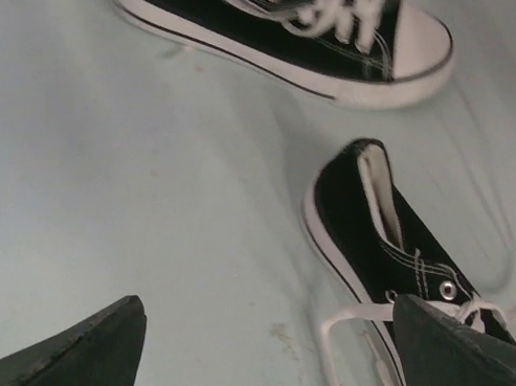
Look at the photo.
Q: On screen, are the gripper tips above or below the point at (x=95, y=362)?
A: In the picture, the gripper tips are above the point at (x=95, y=362).
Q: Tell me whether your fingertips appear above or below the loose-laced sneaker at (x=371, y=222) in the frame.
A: In the frame, the fingertips are below the loose-laced sneaker at (x=371, y=222).
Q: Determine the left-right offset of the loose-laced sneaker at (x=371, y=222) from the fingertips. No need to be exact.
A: 0.06 m to the right, approximately.
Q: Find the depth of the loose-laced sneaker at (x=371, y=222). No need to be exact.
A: The loose-laced sneaker at (x=371, y=222) sits about 0.26 m away.
